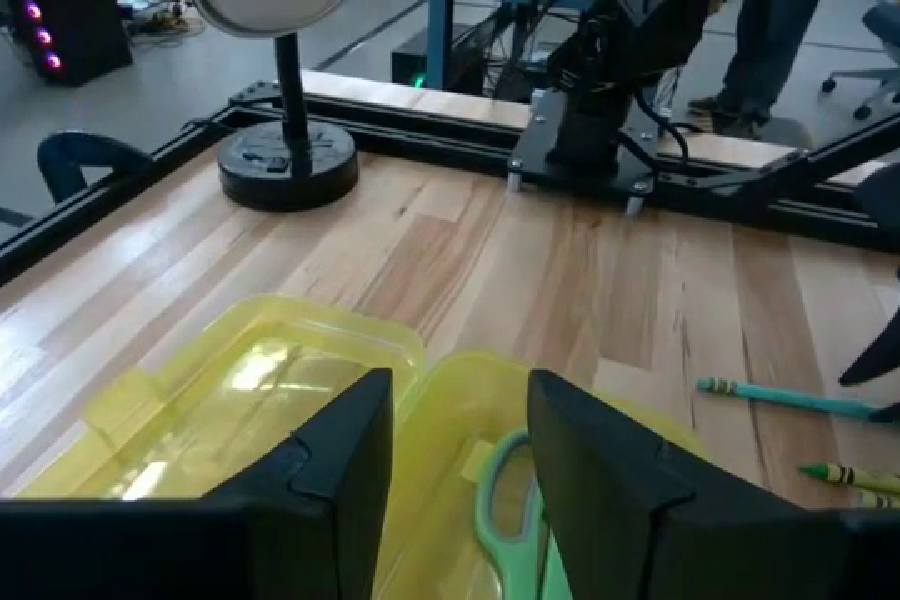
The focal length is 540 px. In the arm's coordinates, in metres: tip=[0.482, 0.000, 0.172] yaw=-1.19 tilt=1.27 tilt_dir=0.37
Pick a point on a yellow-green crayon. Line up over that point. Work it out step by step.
Yellow-green crayon: at (872, 480)
Where the gripper would land: below the image
Offset right in the image ~ 0.229 m
Offset up in the image ~ 0.089 m
Image right, in the arm's axes = (cos(yaw), sin(yaw)) = (cos(-1.19), sin(-1.19)) = (0.372, -0.928)
Image up, in the arm's axes = (-sin(yaw), cos(yaw)) = (0.928, 0.372)
Move = offset right * image right + offset up * image up = 0.229 * (0.372, -0.928) + 0.089 * (0.928, 0.372) = (0.168, -0.179) m
Goal = tip + move = (0.482, 0.000) + (0.168, -0.179) = (0.650, -0.179) m
Length of the move = sqrt(0.168**2 + (-0.179)**2) = 0.245 m
Lined up before moving (within 0.02 m)? 0.245 >= 0.02, so no
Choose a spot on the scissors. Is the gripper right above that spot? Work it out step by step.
Scissors: at (512, 550)
Where the gripper would land: below the image
Offset right in the image ~ 0.036 m
Offset up in the image ~ 0.050 m
Image right, in the arm's axes = (cos(yaw), sin(yaw)) = (cos(-1.19), sin(-1.19)) = (0.372, -0.928)
Image up, in the arm's axes = (-sin(yaw), cos(yaw)) = (0.928, 0.372)
Move = offset right * image right + offset up * image up = 0.036 * (0.372, -0.928) + 0.050 * (0.928, 0.372) = (0.060, -0.015) m
Goal = tip + move = (0.482, 0.000) + (0.060, -0.015) = (0.542, -0.015) m
Length of the move = sqrt(0.060**2 + (-0.015)**2) = 0.062 m
Lined up (within 0.02 m)? 0.062 >= 0.02, so no
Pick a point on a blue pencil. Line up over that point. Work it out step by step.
Blue pencil: at (854, 409)
Where the gripper would land: below the image
Offset right in the image ~ 0.248 m
Offset up in the image ~ 0.136 m
Image right, in the arm's axes = (cos(yaw), sin(yaw)) = (cos(-1.19), sin(-1.19)) = (0.372, -0.928)
Image up, in the arm's axes = (-sin(yaw), cos(yaw)) = (0.928, 0.372)
Move = offset right * image right + offset up * image up = 0.248 * (0.372, -0.928) + 0.136 * (0.928, 0.372) = (0.218, -0.180) m
Goal = tip + move = (0.482, 0.000) + (0.218, -0.180) = (0.700, -0.180) m
Length of the move = sqrt(0.218**2 + (-0.180)**2) = 0.283 m
Lined up before moving (within 0.02 m)? 0.283 >= 0.02, so no
